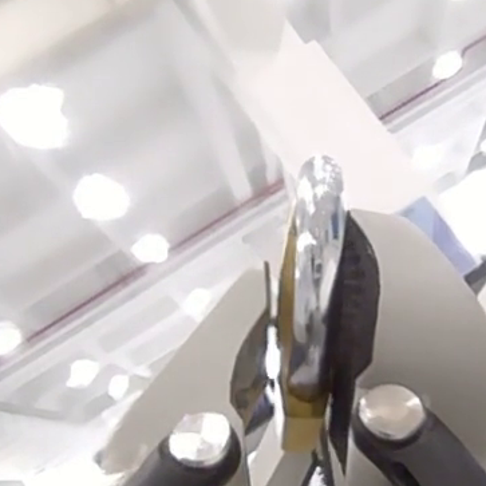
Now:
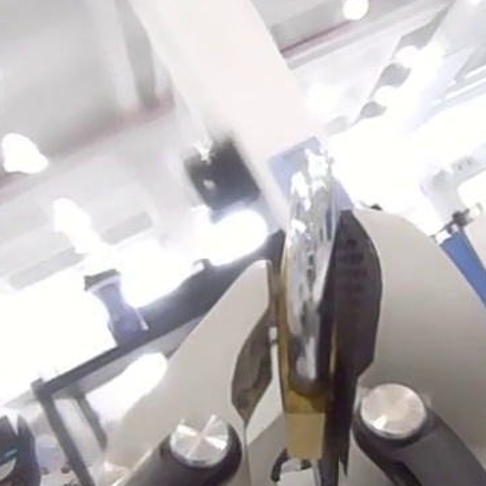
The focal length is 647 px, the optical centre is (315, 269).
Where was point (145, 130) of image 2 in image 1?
[259, 212]
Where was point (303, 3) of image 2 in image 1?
[396, 70]
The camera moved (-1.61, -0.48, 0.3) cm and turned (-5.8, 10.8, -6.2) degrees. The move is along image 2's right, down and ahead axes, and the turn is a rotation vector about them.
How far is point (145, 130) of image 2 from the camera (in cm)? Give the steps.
Match in image 1: (259, 212)
Lens distortion: small
With the camera's turn undone = (259, 212) rotated by (5.8, -10.8, 6.2) degrees = (141, 129)
Parallax in x = 141 - 145 = -4 px, too small to triangulate
Depth by eye ≈ 485.8 cm
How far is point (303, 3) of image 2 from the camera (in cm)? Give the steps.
Match in image 1: (396, 70)
Lens distortion: small
With the camera's turn undone = (396, 70) rotated by (5.8, -10.8, 6.2) degrees = (300, 2)
Parallax in x = 300 - 303 = -3 px, too small to triangulate
Depth by eye ≈ 432.7 cm
